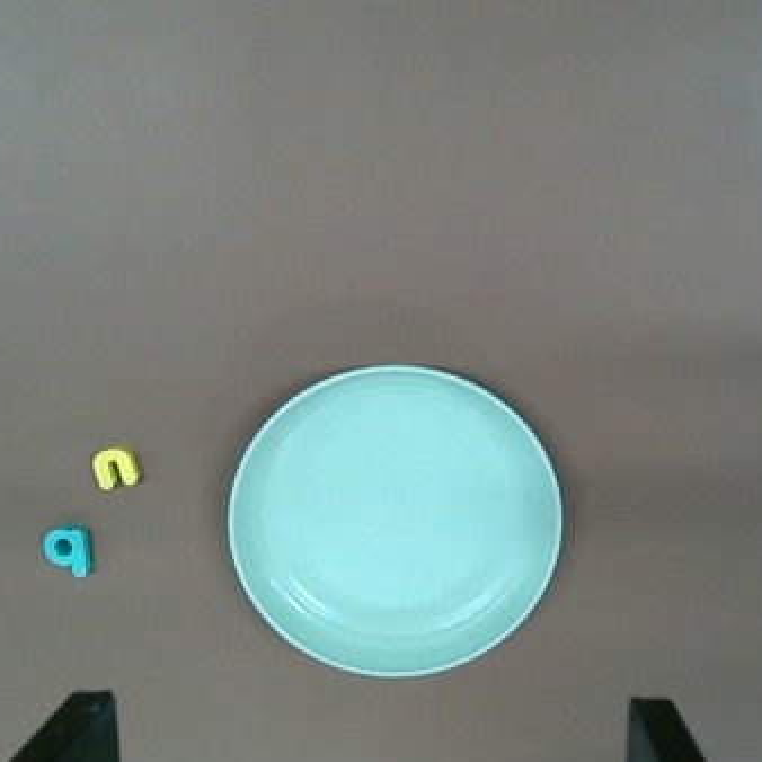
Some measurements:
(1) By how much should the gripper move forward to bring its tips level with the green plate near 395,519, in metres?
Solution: 0.376 m
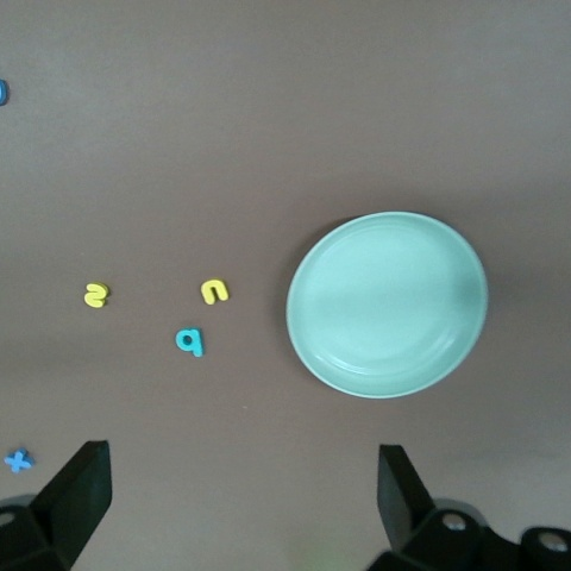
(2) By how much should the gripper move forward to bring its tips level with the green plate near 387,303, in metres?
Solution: 0.316 m
